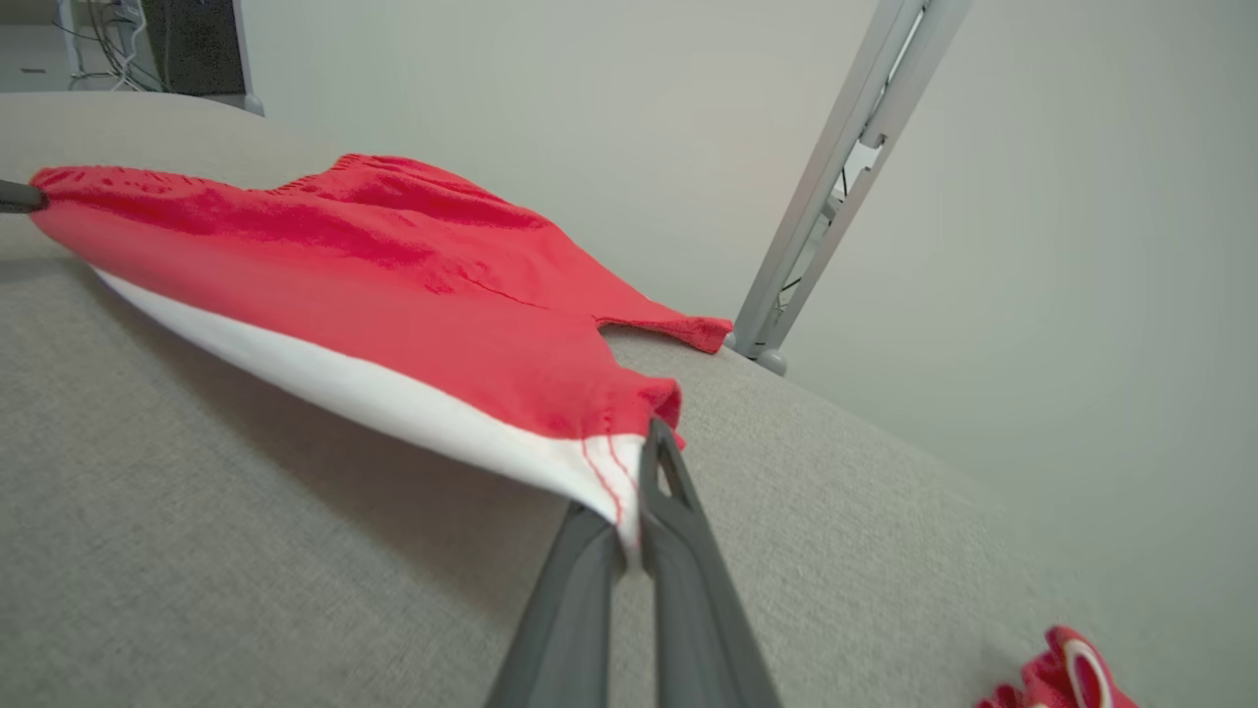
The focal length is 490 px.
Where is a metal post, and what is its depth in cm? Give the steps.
Position in the image: (836, 176)
Edge pixels: (811, 156), (870, 185)
Size in the image = sqrt((870 - 811)**2 + (185 - 156)**2) = 66 px
True size ~ 7.1 cm
Distance = focal length * true size / size in the image = 490 * 7.1 / 66 = 52.7 cm
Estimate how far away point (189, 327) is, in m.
0.195
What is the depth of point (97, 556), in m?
0.137
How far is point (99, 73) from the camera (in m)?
1.249
